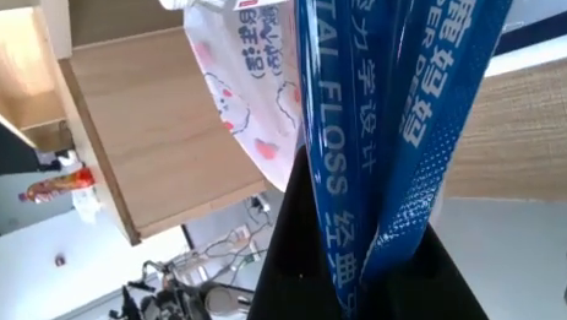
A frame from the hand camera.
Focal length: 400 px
Between the spot at pixel column 250, row 95 and the spot at pixel column 559, row 21, the nearer to the camera turns out to be the spot at pixel column 559, row 21.
Between the spot at pixel column 162, row 28 and the spot at pixel column 254, row 247, the nearer to the camera turns out to be the spot at pixel column 162, row 28.
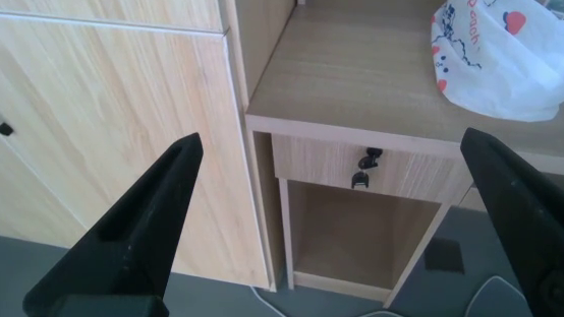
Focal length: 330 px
Between the keyed drawer at column 365, row 166 and the spot at pixel column 545, row 15, the nearer to the camera turns out to be the spot at pixel column 545, row 15.
Between the bag at column 512, row 50 and the spot at pixel column 99, row 109, the nearer to the camera turns out to be the bag at column 512, row 50.
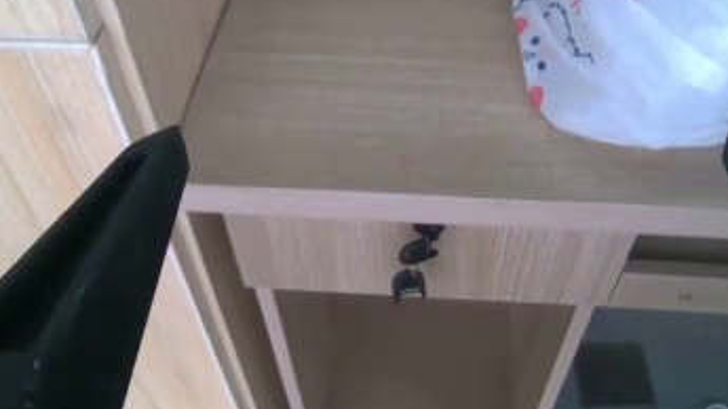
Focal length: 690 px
Between the spot at pixel column 703, row 28 and the drawer at column 423, row 256, the nearer to the camera turns out to be the spot at pixel column 703, row 28.
Between the spot at pixel column 621, row 407 and the spot at pixel column 22, row 5, the nearer to the camera turns out to be the spot at pixel column 22, row 5.
